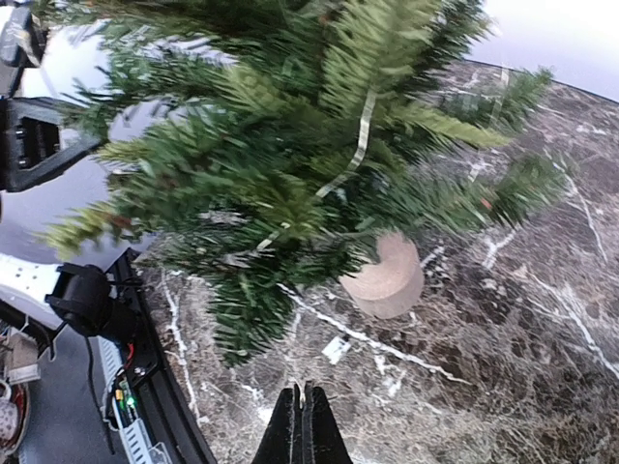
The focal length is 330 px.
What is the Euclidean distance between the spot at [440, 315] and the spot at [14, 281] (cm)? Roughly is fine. ~53 cm.
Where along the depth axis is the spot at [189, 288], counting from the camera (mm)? ~467 mm.
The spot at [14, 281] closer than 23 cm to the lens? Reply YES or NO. NO.
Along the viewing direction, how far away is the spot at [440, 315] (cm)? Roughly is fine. ~29 cm.
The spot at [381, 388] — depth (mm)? ~275 mm.
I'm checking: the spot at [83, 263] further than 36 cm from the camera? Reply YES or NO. YES.
